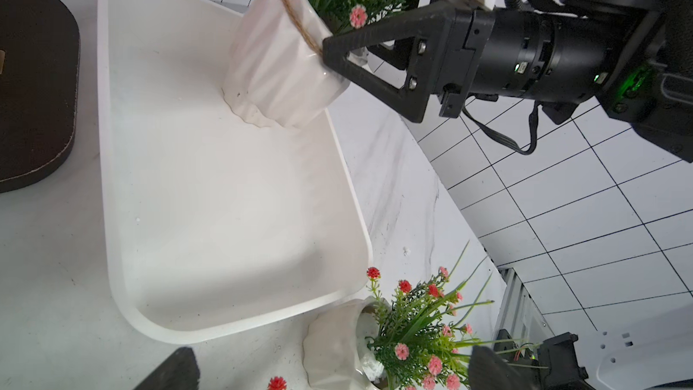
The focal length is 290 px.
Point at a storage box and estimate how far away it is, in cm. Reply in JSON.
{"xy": [108, 168], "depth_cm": 20.9}
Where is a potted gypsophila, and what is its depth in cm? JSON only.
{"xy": [279, 65], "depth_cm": 20.6}
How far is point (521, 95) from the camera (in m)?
0.22
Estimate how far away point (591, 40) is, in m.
0.20
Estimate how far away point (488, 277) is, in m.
0.64
